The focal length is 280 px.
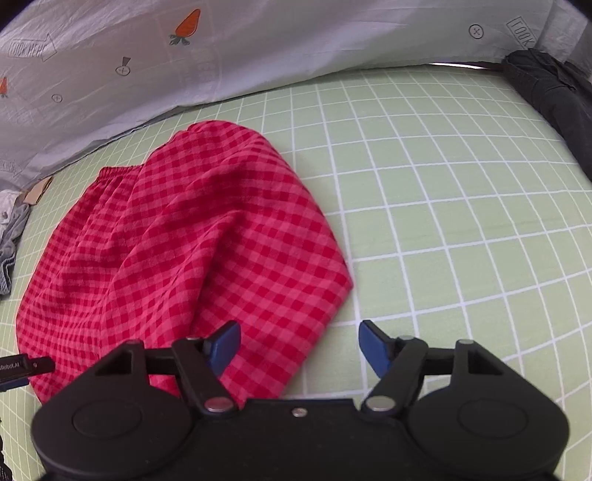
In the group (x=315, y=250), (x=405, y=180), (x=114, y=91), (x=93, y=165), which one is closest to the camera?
(x=315, y=250)

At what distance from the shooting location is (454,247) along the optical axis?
0.609ft

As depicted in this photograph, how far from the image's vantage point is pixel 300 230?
0.646ft

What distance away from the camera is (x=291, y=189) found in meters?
0.207

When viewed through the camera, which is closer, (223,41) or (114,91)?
(223,41)

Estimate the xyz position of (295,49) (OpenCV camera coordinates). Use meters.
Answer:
(-0.010, -0.294, 0.309)

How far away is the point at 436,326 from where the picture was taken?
16.1 centimetres

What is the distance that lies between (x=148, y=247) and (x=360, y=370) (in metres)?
0.187

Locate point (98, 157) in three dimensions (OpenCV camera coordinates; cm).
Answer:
(-39.6, -19.1, 39.7)

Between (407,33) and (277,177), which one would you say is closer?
(277,177)

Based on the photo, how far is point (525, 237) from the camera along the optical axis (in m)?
0.175

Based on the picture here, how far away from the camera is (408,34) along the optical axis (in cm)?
26.8

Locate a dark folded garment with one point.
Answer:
(551, 100)

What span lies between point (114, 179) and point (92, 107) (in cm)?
23.5

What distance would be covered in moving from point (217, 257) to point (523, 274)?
23.8 centimetres

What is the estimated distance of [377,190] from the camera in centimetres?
22.5

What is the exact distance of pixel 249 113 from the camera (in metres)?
0.334

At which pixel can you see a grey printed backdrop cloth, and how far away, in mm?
[259,44], 301 mm

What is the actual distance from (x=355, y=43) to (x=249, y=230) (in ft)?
1.007
